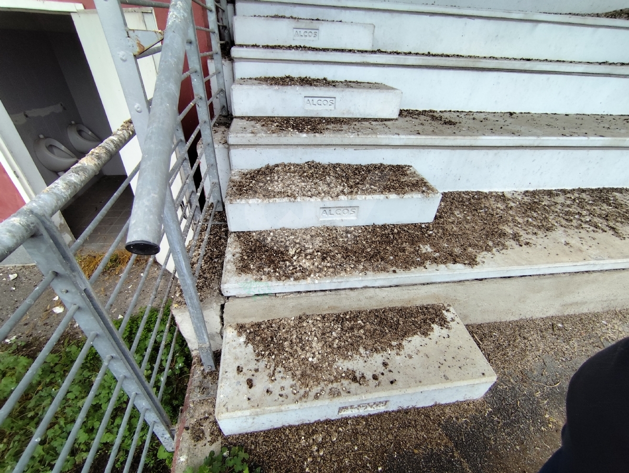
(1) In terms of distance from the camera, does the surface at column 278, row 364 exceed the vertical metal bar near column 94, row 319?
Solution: Yep
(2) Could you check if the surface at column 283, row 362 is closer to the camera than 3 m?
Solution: Yep
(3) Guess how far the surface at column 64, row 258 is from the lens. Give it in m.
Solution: 1.08 m
